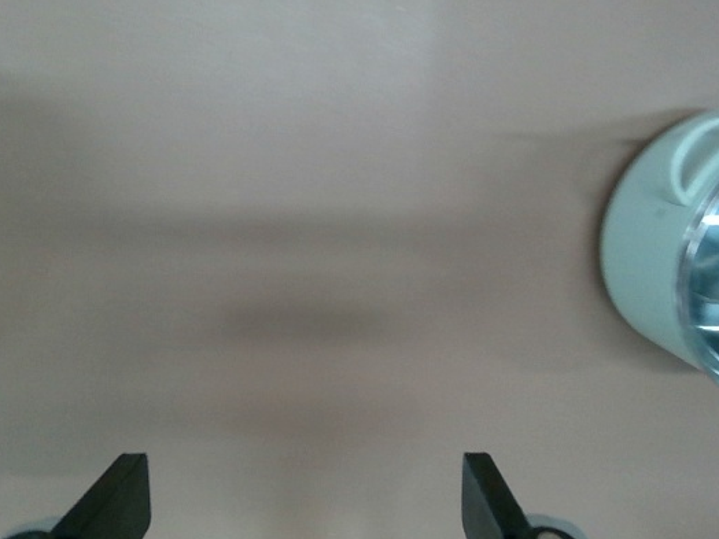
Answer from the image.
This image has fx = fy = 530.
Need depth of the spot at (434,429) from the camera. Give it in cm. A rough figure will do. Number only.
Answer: 59
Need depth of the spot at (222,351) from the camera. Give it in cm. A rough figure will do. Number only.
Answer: 55
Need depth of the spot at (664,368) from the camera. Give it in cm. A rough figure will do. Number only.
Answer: 60
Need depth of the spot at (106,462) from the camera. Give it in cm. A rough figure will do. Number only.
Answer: 57
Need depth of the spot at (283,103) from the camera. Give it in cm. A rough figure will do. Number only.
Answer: 48
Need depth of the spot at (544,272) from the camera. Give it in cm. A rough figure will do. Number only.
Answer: 55
